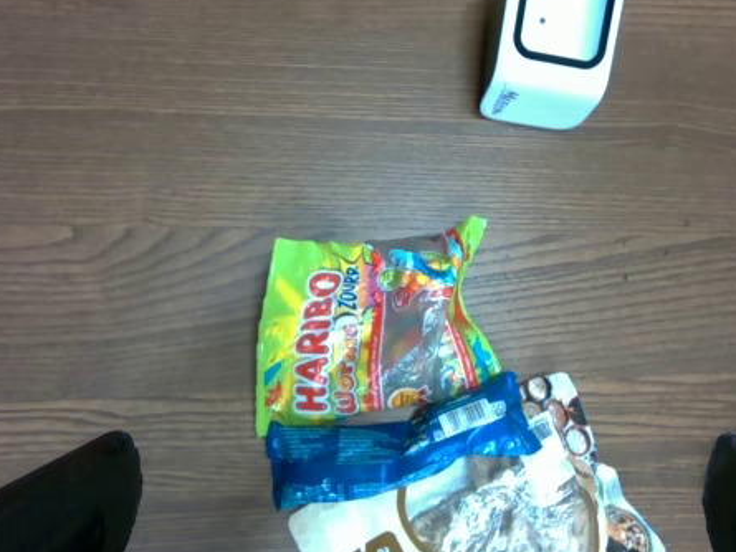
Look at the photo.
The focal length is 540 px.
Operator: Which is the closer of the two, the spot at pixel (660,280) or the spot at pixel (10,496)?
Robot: the spot at pixel (10,496)
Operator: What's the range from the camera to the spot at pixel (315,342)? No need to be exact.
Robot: 384 mm
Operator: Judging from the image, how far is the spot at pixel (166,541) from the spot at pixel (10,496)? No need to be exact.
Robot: 354 mm
